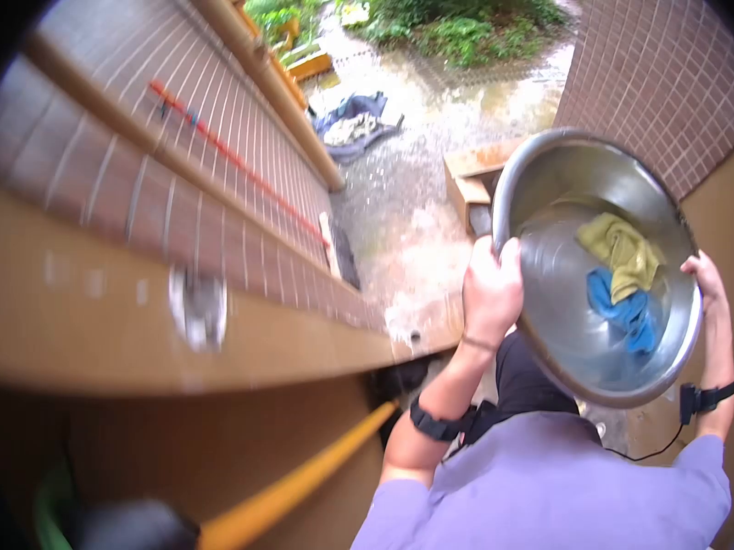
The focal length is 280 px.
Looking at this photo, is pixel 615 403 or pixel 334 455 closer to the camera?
pixel 615 403

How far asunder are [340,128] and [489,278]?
202.4 centimetres

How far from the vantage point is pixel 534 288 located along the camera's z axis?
411 mm

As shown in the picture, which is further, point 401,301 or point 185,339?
point 401,301

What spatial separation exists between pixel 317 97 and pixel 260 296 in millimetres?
2660

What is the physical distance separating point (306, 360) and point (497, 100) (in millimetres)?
2388

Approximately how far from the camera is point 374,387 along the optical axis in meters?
1.38

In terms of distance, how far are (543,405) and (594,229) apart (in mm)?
368

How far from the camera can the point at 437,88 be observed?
1.99 metres

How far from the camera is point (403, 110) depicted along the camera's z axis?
1961 millimetres

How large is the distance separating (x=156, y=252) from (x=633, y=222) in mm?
726

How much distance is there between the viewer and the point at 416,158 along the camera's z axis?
5.798 ft

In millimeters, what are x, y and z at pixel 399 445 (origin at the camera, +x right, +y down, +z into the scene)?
(39, 220, 316)

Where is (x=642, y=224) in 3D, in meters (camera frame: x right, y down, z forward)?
(0.518, -0.107, 0.336)

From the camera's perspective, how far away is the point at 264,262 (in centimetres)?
44.6

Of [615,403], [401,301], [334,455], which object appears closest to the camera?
[615,403]

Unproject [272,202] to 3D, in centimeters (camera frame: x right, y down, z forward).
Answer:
(-33.9, -26.3, 95.3)

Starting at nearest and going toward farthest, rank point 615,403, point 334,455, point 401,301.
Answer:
point 615,403, point 334,455, point 401,301

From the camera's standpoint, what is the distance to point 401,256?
5.214 feet

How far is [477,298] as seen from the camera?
0.27 metres

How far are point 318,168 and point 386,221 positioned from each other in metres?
0.52

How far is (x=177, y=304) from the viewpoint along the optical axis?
0.25 metres
